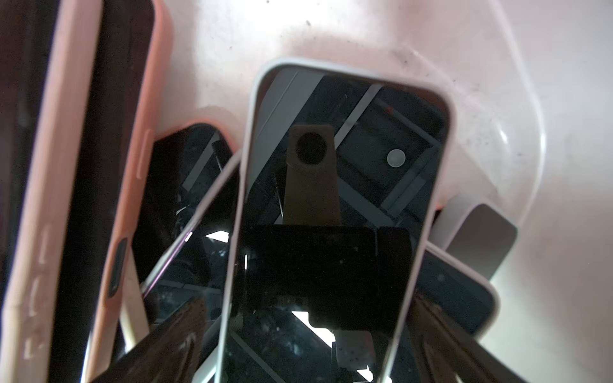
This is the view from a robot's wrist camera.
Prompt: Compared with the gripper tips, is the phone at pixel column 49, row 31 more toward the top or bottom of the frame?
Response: Top.

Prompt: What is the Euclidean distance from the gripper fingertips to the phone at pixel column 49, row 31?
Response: About 13 cm.

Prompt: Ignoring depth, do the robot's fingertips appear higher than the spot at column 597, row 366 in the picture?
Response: Yes.

